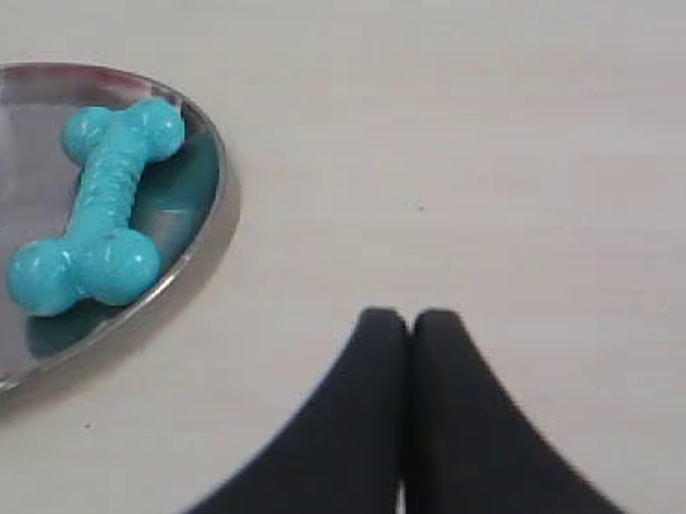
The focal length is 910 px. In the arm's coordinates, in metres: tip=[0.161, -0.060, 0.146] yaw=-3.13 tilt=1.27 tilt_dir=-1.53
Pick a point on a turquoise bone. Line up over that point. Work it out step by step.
Turquoise bone: pixel (98, 209)
Spot straight below the gripper: below the picture
Error right in the picture ~ -0.138 m
Error up in the picture ~ 0.225 m
Picture right, in the arm's axes = (cos(yaw), sin(yaw)) = (cos(-3.13), sin(-3.13)) = (-1.000, -0.012)
Picture up, in the arm's axes = (-sin(yaw), cos(yaw)) = (0.012, -1.000)
Move = error right * picture right + error up * picture up = -0.138 * (-1.000, -0.012) + 0.225 * (0.012, -1.000) = (0.141, -0.223) m
Target = tip + move = (0.161, -0.060) + (0.141, -0.223) = (0.302, -0.283) m
Distance to move = sqrt(0.141**2 + (-0.223)**2) = 0.264 m
Lined up before the move (within 0.02 m)? 0.264 >= 0.02, so no
